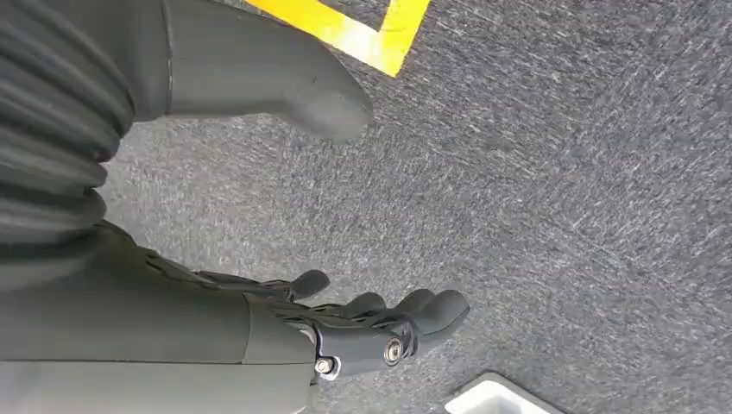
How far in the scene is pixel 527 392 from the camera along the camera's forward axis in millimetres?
965

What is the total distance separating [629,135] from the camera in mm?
564

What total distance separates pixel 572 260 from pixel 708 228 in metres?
0.21

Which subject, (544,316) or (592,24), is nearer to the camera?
(592,24)

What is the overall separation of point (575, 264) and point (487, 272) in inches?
6.74

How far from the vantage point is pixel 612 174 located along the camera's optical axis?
605 millimetres

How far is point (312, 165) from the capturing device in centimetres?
83.0

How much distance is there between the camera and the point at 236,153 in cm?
89.8

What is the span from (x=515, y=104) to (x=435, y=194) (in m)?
0.23

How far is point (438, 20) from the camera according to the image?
0.58 metres

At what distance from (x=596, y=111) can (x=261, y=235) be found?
83.0cm

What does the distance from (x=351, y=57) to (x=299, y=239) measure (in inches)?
19.64

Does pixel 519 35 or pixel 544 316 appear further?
pixel 544 316

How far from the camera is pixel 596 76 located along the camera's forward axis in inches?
21.18

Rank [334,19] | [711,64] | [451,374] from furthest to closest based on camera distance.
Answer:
[451,374] → [334,19] → [711,64]

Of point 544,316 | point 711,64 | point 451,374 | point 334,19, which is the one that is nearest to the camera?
point 711,64

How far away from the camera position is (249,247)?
1093 millimetres

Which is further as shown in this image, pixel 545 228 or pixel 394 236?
pixel 394 236

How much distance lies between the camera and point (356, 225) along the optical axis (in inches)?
34.75

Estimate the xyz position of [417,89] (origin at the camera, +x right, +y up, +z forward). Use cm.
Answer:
(8.8, 20.9, 64.8)

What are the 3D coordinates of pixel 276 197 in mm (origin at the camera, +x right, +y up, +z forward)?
(-224, 31, 931)

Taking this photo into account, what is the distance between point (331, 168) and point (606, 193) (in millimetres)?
519

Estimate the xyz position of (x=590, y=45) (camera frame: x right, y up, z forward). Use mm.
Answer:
(315, 232, 521)
